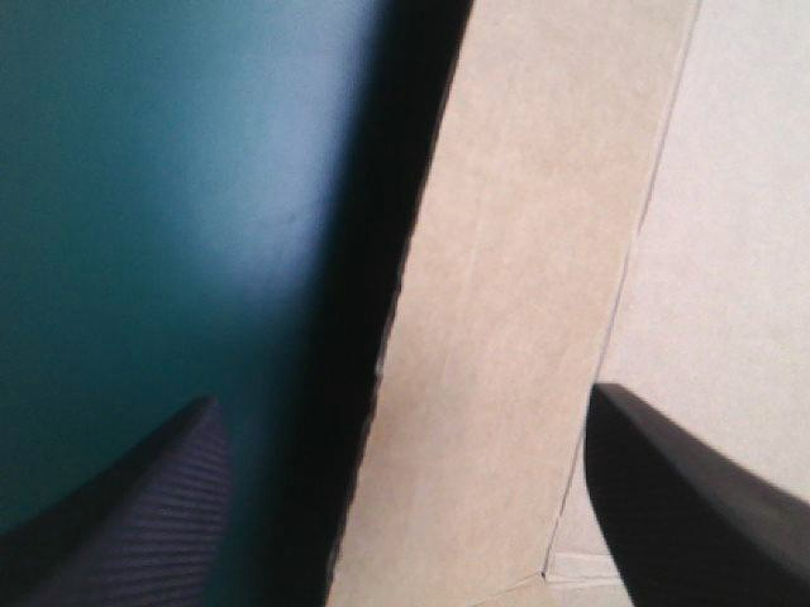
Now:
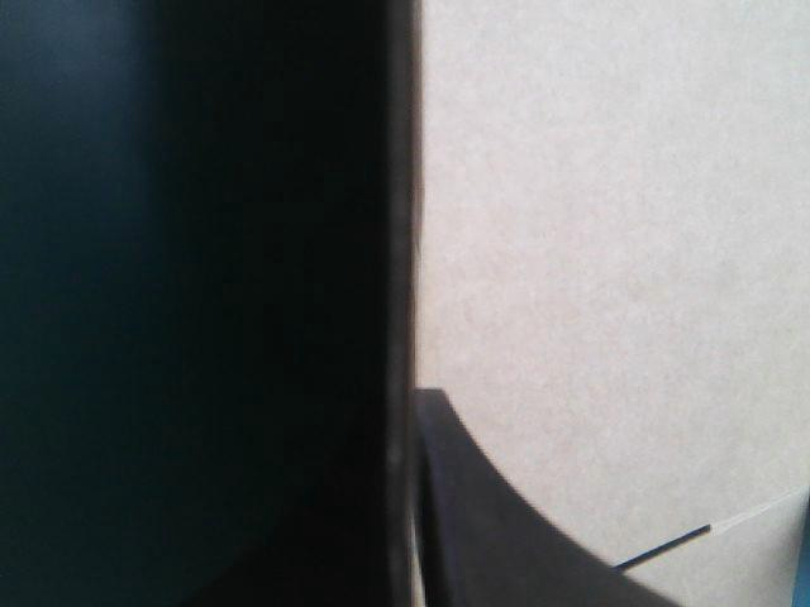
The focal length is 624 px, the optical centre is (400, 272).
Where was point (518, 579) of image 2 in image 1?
on the gripper
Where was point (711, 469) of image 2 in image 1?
out of view
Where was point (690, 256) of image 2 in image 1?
out of view
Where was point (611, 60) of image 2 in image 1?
out of view
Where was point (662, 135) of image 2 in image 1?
out of view
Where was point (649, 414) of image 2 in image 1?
out of view
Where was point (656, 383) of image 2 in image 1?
out of view
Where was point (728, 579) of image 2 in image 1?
out of view
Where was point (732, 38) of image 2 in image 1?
out of view
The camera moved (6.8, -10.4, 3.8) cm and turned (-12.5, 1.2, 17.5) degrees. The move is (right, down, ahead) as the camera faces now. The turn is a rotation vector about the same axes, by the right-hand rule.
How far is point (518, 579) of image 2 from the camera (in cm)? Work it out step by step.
Same point in image 1: it moves with the camera, so can't triangulate
Depth by eye: about 6.1 cm
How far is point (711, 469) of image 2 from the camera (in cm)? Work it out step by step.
Same point in image 1: out of view, so can't triangulate
Depth by eye: about 21.8 cm
